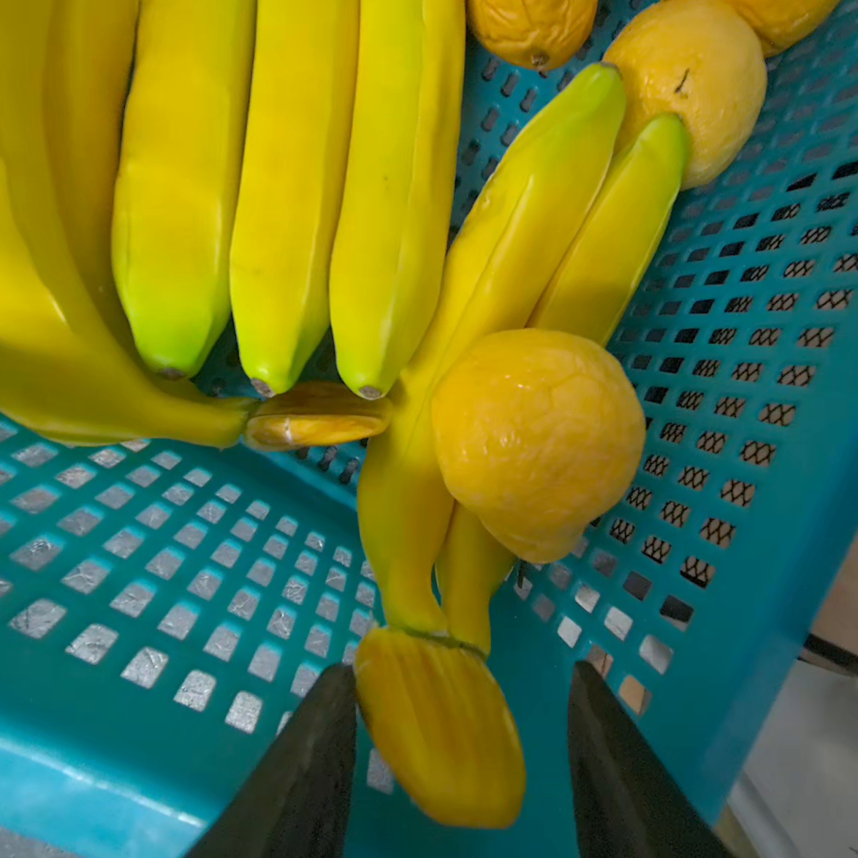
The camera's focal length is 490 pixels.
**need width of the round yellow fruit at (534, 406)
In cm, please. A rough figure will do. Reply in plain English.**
The round yellow fruit at (534, 406) is approximately 5 cm in width.

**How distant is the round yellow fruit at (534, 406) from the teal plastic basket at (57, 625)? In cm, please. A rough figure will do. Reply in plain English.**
In the real scene, the teal plastic basket at (57, 625) and the round yellow fruit at (534, 406) are separated by 10 cm, point to point.

